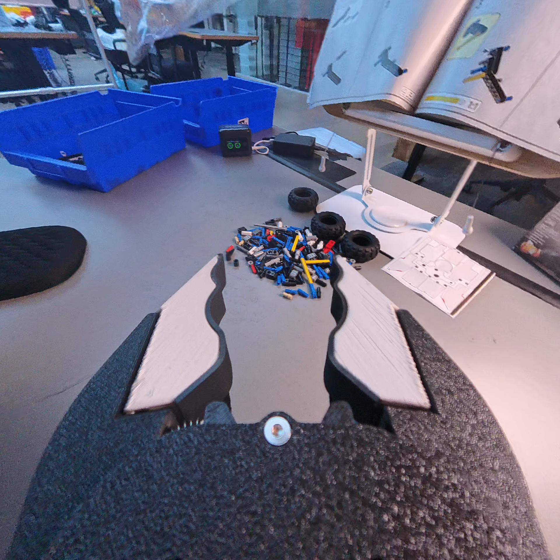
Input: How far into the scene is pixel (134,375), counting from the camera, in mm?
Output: Approx. 67 mm
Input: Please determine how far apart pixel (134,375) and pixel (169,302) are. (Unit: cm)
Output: Approx. 3.3 cm
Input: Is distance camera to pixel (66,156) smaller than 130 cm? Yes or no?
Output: Yes
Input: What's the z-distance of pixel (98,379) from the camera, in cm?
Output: Approx. 6.6 cm
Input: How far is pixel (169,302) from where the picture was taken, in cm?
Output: Approx. 9.5 cm
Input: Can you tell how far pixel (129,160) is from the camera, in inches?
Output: Approx. 18.5 in
